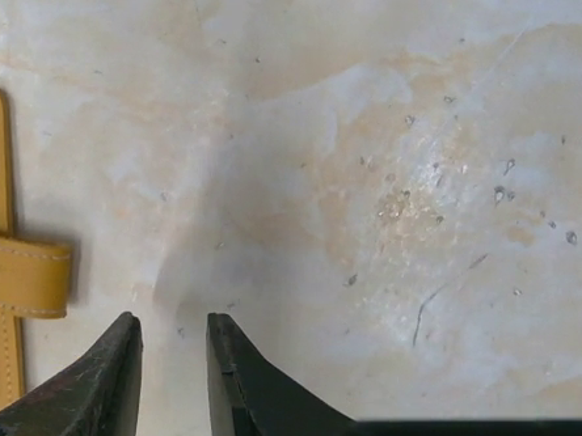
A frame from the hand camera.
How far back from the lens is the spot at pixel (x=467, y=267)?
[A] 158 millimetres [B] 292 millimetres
A
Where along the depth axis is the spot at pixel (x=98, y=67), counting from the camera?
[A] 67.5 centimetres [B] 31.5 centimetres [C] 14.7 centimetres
C
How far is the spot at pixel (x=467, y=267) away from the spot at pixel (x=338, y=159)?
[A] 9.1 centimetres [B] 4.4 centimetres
B
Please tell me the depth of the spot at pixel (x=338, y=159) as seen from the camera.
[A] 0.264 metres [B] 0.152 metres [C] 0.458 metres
B
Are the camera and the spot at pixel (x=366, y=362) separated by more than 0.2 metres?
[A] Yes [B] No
B
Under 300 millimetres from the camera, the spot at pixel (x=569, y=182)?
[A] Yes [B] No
A
